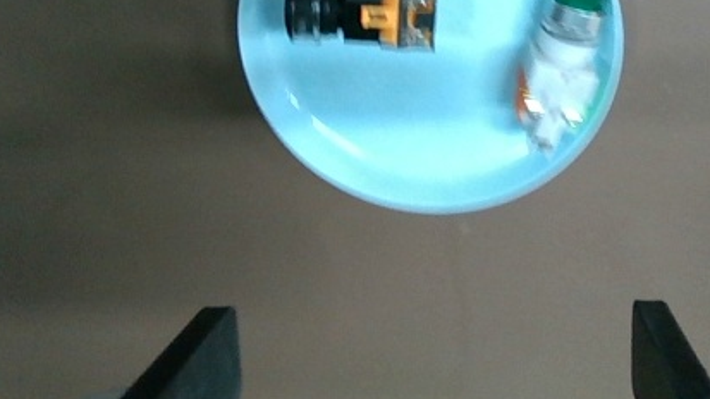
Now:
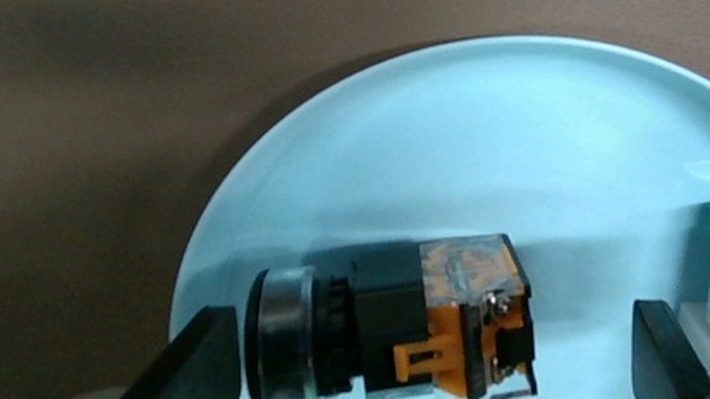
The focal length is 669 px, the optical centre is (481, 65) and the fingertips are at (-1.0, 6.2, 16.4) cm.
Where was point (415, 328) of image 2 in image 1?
[374, 0]
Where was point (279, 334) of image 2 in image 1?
out of view
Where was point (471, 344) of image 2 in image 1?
[402, 15]
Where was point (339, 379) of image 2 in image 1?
[331, 27]
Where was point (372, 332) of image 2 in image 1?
out of view
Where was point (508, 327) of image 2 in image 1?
[423, 13]
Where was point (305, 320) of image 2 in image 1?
out of view
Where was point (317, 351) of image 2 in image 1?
[322, 9]
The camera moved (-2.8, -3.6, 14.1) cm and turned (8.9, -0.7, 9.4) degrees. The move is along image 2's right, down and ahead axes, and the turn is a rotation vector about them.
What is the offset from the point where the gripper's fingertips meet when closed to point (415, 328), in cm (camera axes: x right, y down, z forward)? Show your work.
In image 1: (374, 0)
Lens distortion: small
With the camera's turn undone = (374, 0) rotated by (-8.9, 0.7, -9.4) degrees = (382, 121)
Disparity in y = 121 - 328 = -207 px
Pixels from centre = 121 - 65 = 56 px
Depth = (focal length * move down - pixels from centre * move ahead) / disparity = (669 * (-3.6) - 56 * 14.1) / (-207) = (-2408.4 - 789.6) / (-207) = -3198 / (-207) = 15.4 cm
Right of the camera = (x - centre x) * depth / focal length = (415 - 481) * 15.4 / 669 = -1.5 cm
Down from the camera = (y - centre y) * depth / focal length = (328 - 65) * 15.4 / 669 = 6.1 cm
Offset = (right, down, depth) - fingertips = (-1.5, 6.1, 15.4) - (-1.0, 6.2, 16.4) = (-0.5, -0.1, -1.0) cm
Would closing now pinch that exact spot? yes
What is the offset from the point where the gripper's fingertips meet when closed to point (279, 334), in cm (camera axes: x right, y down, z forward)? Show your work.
In image 1: out of view, so can't triangulate
Depth: about 15.5 cm
Right of the camera = (x - centre x) * depth / focal length = (279 - 481) * 15.5 / 669 = -4.7 cm
Down from the camera = (y - centre y) * depth / focal length = (334 - 65) * 15.5 / 669 = 6.2 cm
Offset = (right, down, depth) - fingertips = (-4.7, 6.2, 15.5) - (-1.0, 6.2, 16.4) = (-3.7, 0.0, -0.9) cm
Would closing now pinch that exact spot? maybe
